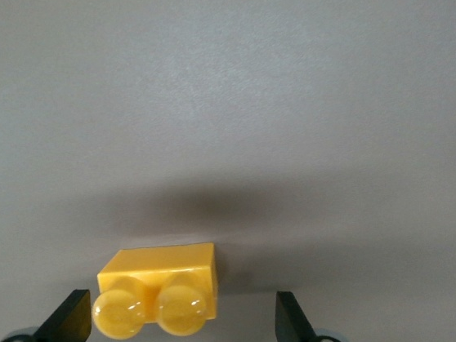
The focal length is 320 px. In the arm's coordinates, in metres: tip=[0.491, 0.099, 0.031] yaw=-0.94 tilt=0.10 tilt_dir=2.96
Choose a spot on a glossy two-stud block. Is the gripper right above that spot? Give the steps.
Glossy two-stud block: pixel (166, 285)
Going straight down, the gripper lands at: (184, 298)
Offset right in the image ~ -0.008 m
Offset up in the image ~ 0.010 m
Image right, in the arm's axes = (cos(yaw), sin(yaw)) = (cos(-0.94), sin(-0.94)) = (0.590, -0.808)
Image up, in the arm's axes = (-sin(yaw), cos(yaw)) = (0.808, 0.590)
Move = offset right * image right + offset up * image up = -0.008 * (0.590, -0.808) + 0.010 * (0.808, 0.590) = (0.003, 0.012) m
New position = tip + move = (0.491, 0.099) + (0.003, 0.012) = (0.494, 0.111) m
Distance to move = sqrt(0.003**2 + 0.012**2) = 0.012 m
Lined up (within 0.02 m)? 0.012 < 0.02, so yes
